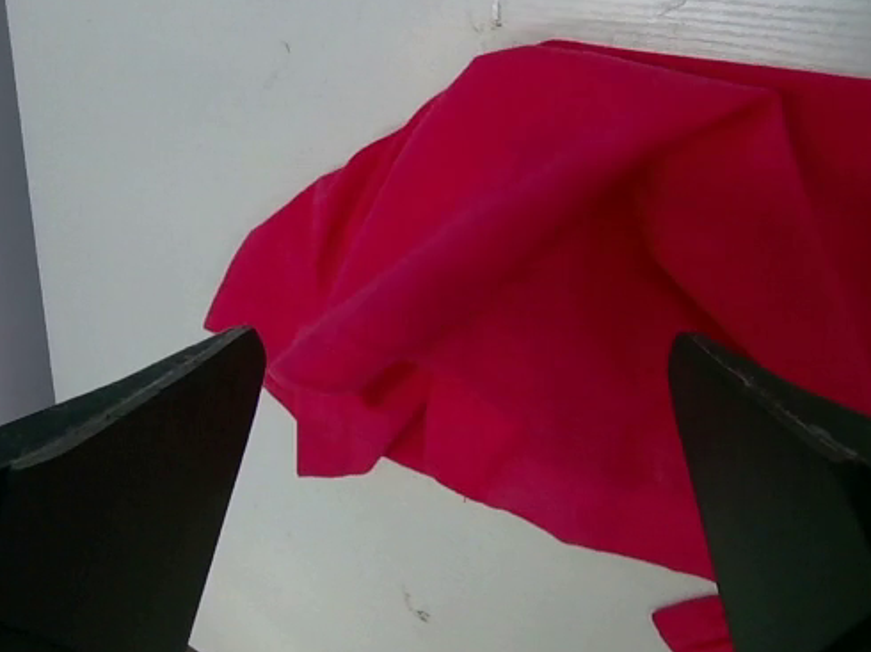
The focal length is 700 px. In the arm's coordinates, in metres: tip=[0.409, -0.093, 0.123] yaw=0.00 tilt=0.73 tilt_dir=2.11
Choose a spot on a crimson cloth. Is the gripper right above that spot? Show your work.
Crimson cloth: pixel (468, 302)
Where the gripper would land: (587, 251)
Offset right in the image ≈ -0.039 m
Offset up in the image ≈ -0.020 m
Image right, in the arm's axes = (cos(yaw), sin(yaw)) = (cos(0.00), sin(0.00)) = (1.000, 0.000)
Image up, in the arm's axes = (-sin(yaw), cos(yaw)) = (0.000, 1.000)
Move = offset right * image right + offset up * image up = -0.039 * (1.000, 0.000) + (-0.020) * (0.000, 1.000) = (-0.039, -0.020) m
New position = tip + move = (0.409, -0.093) + (-0.039, -0.020) = (0.370, -0.113) m
Length of the move = sqrt((-0.039)^2 + (-0.020)^2) = 0.044 m
Lined up (within 0.02 m)? 0.044 >= 0.02, so no
